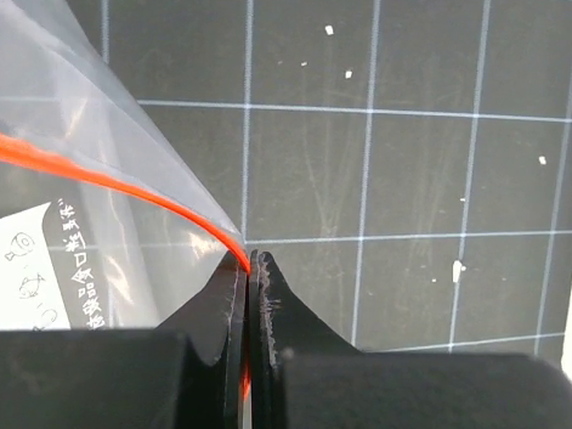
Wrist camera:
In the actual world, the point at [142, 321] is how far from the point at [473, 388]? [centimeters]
Straight line: 36.3 centimeters.

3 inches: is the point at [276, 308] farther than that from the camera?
yes

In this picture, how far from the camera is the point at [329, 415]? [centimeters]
That's 3.2 centimeters.

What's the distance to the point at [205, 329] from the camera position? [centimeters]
Roughly 8.4 centimeters.

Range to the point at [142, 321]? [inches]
The depth is 14.4 inches.

